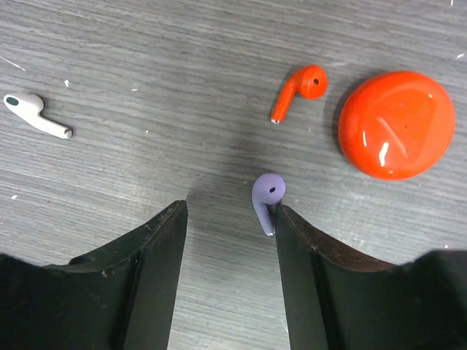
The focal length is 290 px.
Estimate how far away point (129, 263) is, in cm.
7.0
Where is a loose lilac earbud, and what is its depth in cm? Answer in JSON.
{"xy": [267, 200], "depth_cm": 14.5}
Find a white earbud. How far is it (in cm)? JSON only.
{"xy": [36, 114], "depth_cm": 14.7}
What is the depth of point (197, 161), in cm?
15.1
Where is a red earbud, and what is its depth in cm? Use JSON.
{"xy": [311, 82], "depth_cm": 13.0}
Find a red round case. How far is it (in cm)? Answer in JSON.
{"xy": [396, 124], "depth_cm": 12.1}
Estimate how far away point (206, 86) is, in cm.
14.4
